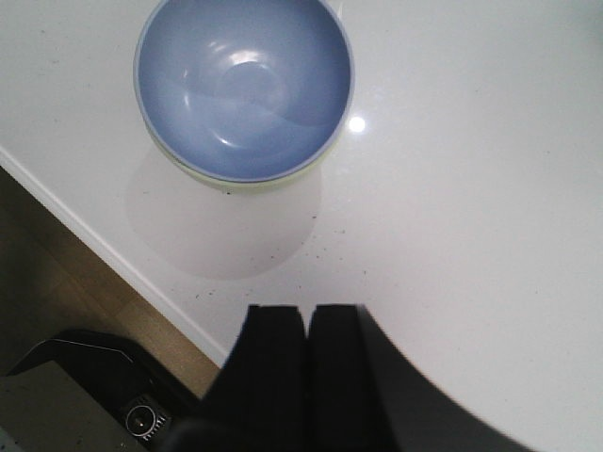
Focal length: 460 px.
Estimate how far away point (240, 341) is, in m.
0.094
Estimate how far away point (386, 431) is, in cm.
7.1
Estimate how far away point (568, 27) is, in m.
0.415
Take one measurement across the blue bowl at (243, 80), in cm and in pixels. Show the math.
True size ≈ 13.1 cm
Opposite edges: (136, 91), (350, 91)
Size in pixels = 350 - 136 = 214 px
